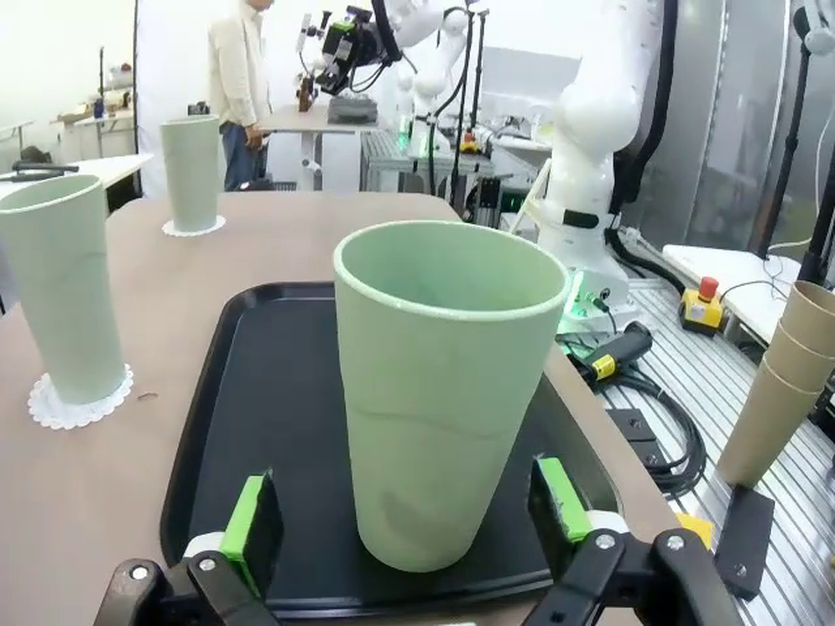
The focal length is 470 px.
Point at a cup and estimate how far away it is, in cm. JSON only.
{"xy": [462, 279], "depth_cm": 20.8}
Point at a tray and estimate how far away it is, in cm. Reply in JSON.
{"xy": [268, 410], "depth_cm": 31.8}
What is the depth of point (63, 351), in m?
0.267
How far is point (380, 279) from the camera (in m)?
0.201
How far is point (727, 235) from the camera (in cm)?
250.6
